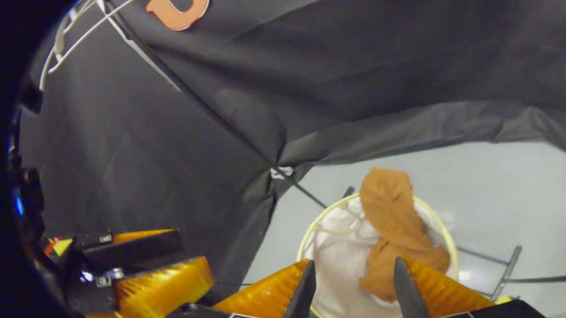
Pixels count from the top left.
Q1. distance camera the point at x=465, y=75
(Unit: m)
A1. 0.553 m.

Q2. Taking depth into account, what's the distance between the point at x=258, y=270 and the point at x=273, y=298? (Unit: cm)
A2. 104.0 cm.

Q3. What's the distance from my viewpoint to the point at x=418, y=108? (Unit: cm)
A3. 76.3 cm.

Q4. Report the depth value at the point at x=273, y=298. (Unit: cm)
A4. 10.2 cm.

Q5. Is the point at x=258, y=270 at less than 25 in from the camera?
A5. No.

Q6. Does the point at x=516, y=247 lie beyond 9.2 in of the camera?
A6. Yes.

